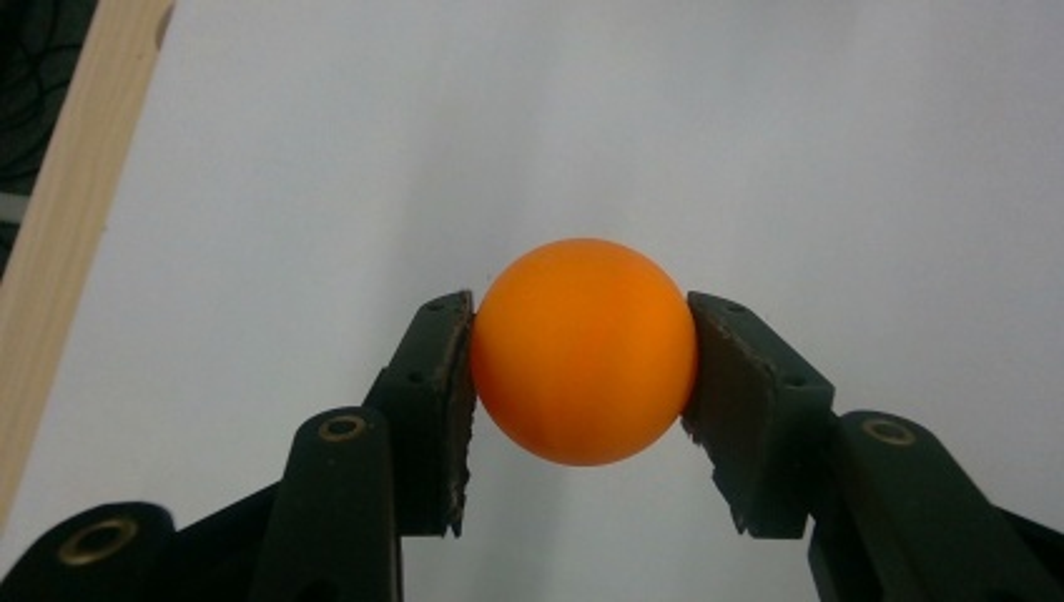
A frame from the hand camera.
Input: With sorted(objs, key=lambda o: o.x), would the wooden strip appear before or after a detection at the image's centre column?
Output: Before
Input: Would sliding the wooden strip rightward in the image start closing the horizontal gap to the orange ball?
Output: Yes
Input: Would the wooden strip need a longer hook than the orange ball to pull it in to the camera?
Output: Yes
Input: Towing the wooden strip and the orange ball away from the lens together, is the wooden strip the trailing one?
Output: No
